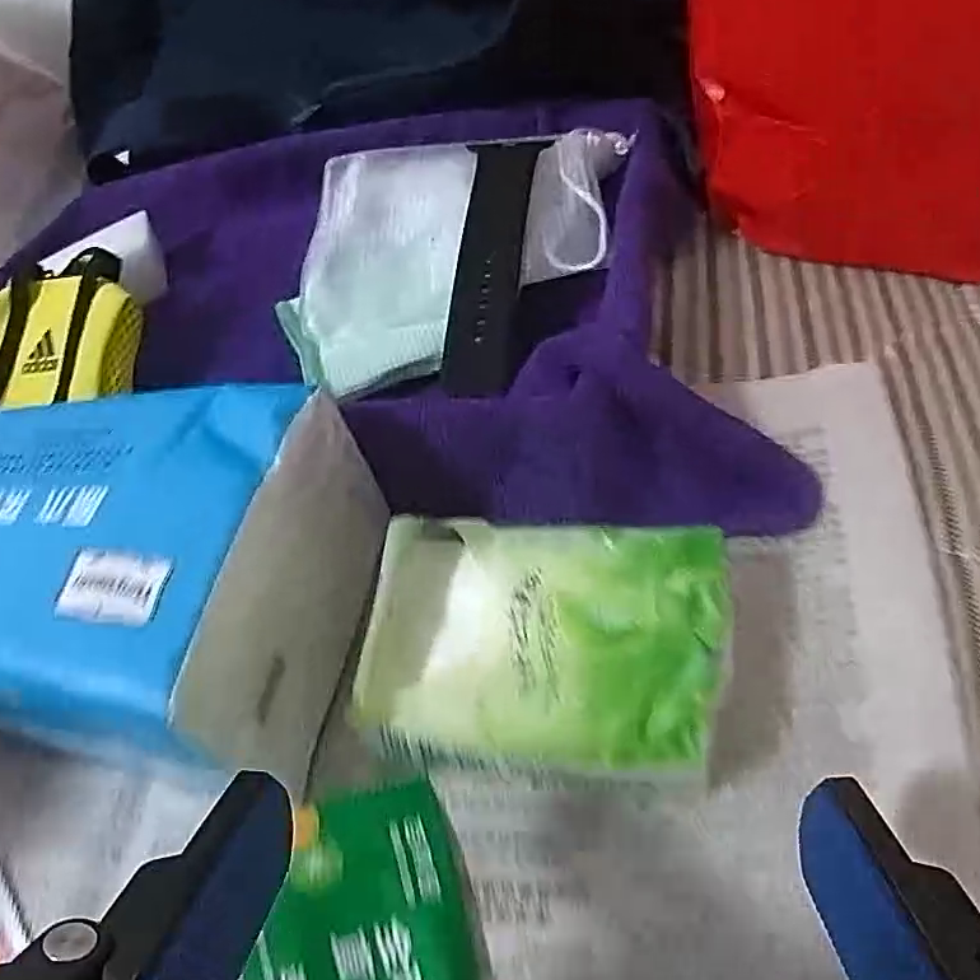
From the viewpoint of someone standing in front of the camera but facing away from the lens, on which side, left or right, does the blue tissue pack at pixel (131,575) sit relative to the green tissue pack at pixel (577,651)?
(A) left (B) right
A

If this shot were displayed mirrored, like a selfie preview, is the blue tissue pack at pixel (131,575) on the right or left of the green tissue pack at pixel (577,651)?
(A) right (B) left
A

